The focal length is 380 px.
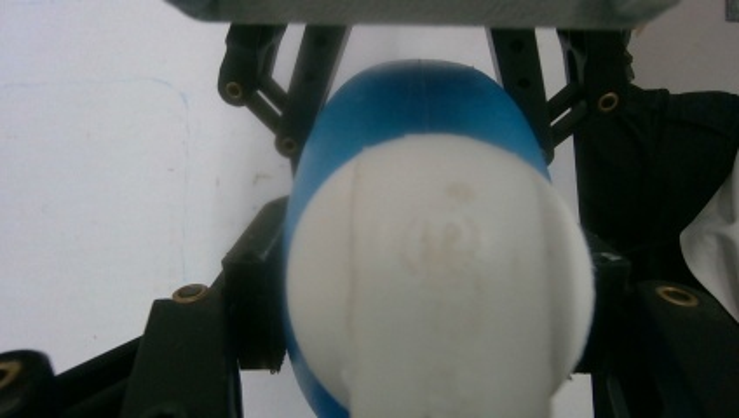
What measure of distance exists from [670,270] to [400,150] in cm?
47.2

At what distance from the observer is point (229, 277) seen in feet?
0.238

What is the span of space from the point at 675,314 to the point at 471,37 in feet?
0.948

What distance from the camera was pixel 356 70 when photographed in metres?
0.303

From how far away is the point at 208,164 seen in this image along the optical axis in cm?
29.8

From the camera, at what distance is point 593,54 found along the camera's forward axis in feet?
0.317

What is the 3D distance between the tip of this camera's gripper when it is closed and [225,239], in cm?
21.4

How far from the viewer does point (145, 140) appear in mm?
301

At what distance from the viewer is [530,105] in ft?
0.312

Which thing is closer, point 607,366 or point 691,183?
point 607,366

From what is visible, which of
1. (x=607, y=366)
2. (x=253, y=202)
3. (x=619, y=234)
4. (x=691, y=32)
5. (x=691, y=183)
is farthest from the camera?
(x=691, y=32)

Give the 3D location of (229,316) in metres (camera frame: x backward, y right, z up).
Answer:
(-0.068, -0.025, -0.019)

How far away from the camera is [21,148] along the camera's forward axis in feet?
0.996

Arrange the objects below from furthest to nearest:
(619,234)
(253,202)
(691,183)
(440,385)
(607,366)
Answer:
(619,234), (691,183), (253,202), (607,366), (440,385)

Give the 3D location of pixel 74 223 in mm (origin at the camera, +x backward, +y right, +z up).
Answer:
(-296, -233, -11)

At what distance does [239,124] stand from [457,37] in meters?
0.189

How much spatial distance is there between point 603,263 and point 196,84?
320mm

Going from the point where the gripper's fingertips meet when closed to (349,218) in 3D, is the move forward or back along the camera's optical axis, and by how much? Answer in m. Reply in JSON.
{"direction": "back", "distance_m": 0.056}

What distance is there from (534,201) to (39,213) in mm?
374

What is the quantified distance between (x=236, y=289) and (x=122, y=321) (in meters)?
0.276

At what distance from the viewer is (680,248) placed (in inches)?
15.53

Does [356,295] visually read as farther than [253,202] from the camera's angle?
No

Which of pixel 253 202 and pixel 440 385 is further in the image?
pixel 253 202

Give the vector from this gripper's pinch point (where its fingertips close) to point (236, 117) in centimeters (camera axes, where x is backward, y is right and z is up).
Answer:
(-18.8, -11.6, 8.1)

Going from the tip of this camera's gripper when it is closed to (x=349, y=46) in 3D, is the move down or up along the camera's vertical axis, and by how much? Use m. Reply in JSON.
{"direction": "up", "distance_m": 0.140}

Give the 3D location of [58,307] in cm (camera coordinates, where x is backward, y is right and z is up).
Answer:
(-28.8, -24.0, -7.5)

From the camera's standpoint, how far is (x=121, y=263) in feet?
0.954
